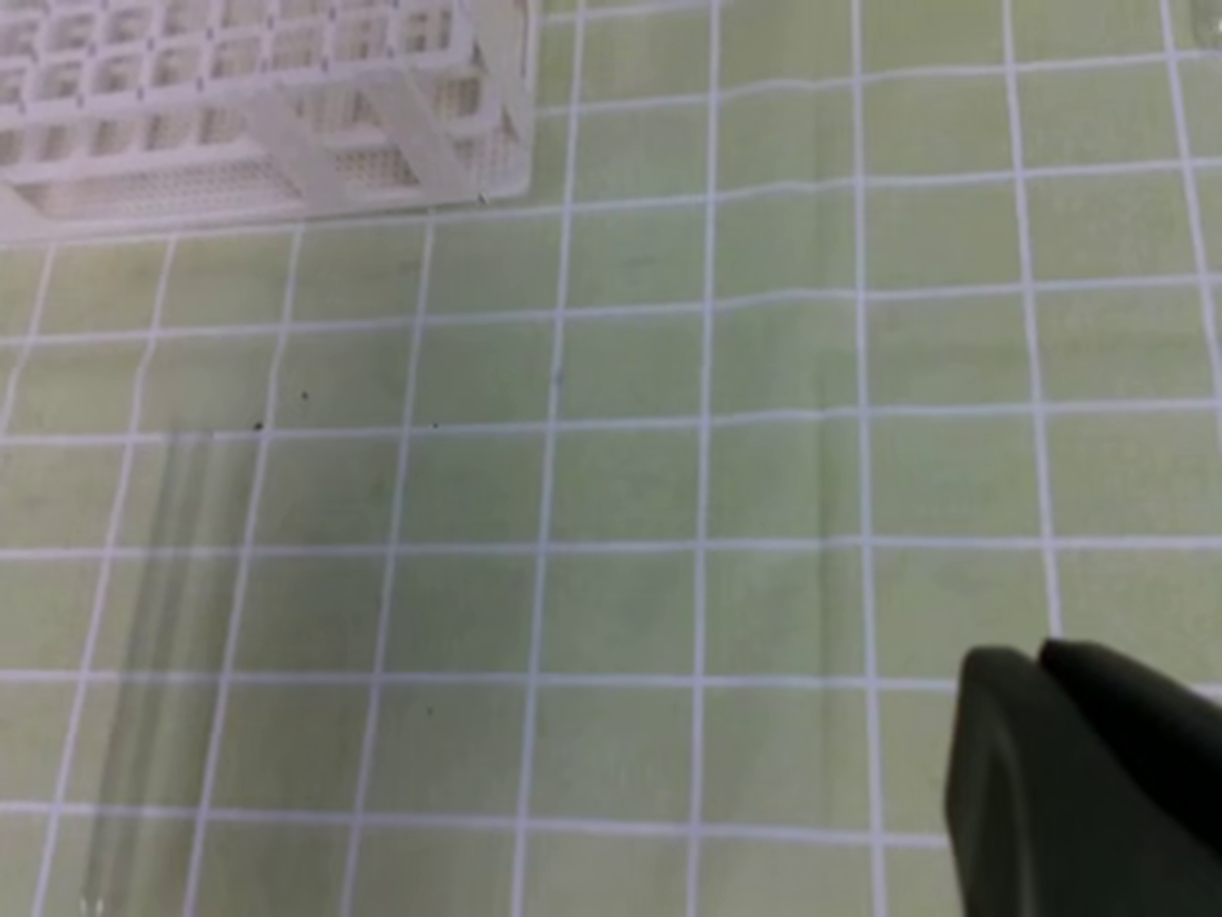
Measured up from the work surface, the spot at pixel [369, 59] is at 3 in.
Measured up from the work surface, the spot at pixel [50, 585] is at 0 in.
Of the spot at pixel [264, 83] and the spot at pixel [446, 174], the spot at pixel [264, 83] is higher.
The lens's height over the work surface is 12 in.
